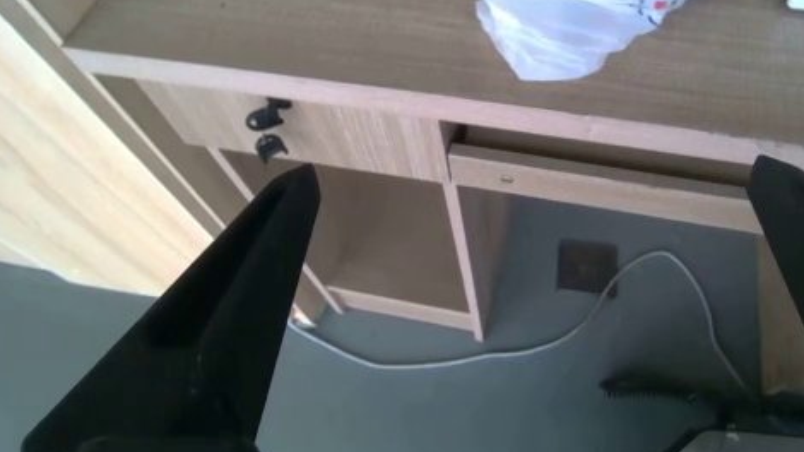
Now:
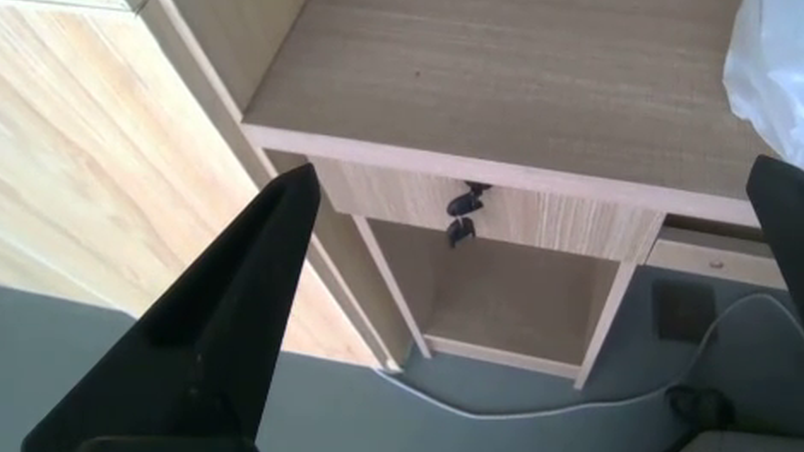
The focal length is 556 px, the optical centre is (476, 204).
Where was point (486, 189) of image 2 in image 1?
[289, 106]
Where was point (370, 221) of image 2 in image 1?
[224, 153]
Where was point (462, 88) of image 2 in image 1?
[258, 15]
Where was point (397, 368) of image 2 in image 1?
[310, 323]
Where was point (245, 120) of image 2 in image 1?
[65, 44]
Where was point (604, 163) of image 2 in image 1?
[363, 72]
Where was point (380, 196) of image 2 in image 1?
[211, 120]
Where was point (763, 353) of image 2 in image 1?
[658, 306]
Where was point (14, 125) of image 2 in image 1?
out of view
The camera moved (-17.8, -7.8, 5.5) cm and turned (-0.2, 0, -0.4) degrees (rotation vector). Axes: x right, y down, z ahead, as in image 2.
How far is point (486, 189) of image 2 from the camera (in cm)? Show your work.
Same point in image 1: (289, 106)
Lens distortion: small
Without the rotation = (289, 106) rotated by (0.2, 0, 0.4) degrees = (290, 103)
Shift in x = 290 - 486 = -196 px
Pixels from centre = 290 - 476 = -186 px
Depth = (focal length * move right - pixels from centre * move ahead) / shift = (556 * (-17.8) - (-186) * 5.5) / (-196) = (-9896.8 - (-1023)) / (-196) = -8873.8 / (-196) = 45.3 cm
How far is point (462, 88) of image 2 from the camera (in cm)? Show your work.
Same point in image 1: (258, 15)
Lens distortion: small
Without the rotation = (258, 15) rotated by (0.2, 0, 0.4) degrees = (259, 11)
Shift in x = 259 - 462 = -203 px
Pixels from centre = 259 - 476 = -217 px
Depth = (focal length * move right - pixels from centre * move ahead) / shift = (556 * (-17.8) - (-217) * 5.5) / (-203) = (-9896.8 - (-1193.5)) / (-203) = -8703.3 / (-203) = 42.9 cm
